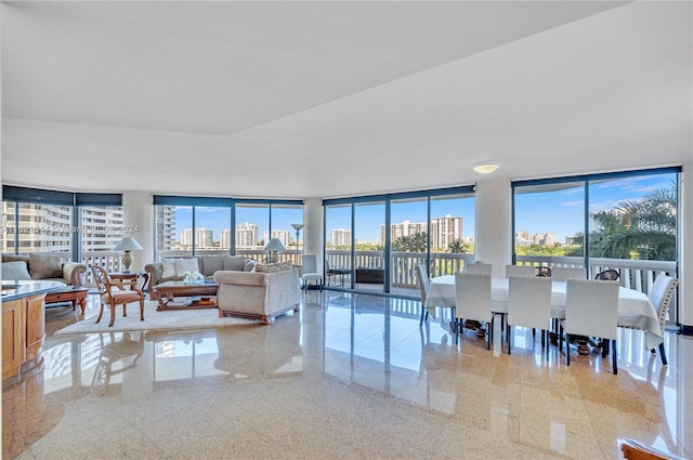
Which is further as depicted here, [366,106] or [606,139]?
[606,139]

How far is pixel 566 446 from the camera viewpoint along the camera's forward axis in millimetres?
2076

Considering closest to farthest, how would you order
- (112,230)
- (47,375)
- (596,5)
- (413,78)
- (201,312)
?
(596,5) → (413,78) → (47,375) → (201,312) → (112,230)

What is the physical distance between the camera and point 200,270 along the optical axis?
720 centimetres

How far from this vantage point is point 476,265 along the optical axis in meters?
5.02

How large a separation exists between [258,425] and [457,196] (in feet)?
18.5

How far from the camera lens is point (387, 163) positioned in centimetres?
464

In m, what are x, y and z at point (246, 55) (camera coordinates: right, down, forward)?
(-0.51, -0.89, 1.61)

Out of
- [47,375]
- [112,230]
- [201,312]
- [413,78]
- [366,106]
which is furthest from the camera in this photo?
[112,230]

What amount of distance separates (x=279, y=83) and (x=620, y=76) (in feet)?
7.29

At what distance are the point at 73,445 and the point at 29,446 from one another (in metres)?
0.26

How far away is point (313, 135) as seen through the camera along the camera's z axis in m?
3.34

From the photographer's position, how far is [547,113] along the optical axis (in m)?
2.68

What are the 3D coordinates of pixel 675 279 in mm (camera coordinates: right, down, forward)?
(3387, 513, 3244)

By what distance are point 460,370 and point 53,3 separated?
12.6ft

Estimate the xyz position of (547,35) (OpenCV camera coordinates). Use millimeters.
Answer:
(1048, -1016, 1642)

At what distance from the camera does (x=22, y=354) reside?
119 inches

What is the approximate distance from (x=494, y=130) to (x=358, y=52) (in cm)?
209

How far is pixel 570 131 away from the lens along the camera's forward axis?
317 cm

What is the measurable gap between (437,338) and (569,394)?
1.63 m

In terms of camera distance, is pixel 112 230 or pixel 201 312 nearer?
pixel 201 312

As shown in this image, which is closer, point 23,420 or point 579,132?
point 23,420

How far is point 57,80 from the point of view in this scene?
182cm
